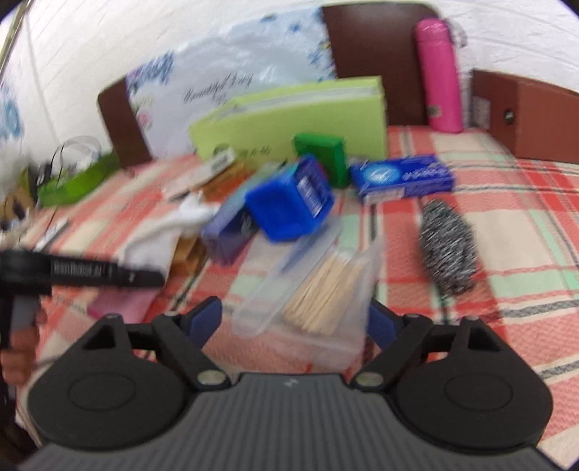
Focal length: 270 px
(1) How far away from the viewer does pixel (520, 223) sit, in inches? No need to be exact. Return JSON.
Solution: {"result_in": 8}
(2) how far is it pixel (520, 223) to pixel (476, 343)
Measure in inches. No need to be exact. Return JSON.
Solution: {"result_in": 8}
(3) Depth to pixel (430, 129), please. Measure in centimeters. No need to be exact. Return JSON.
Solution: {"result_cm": 39}
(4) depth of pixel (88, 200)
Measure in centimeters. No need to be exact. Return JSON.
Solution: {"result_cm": 54}
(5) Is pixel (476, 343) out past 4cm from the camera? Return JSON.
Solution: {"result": true}
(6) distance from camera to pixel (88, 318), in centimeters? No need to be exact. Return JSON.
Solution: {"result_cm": 21}
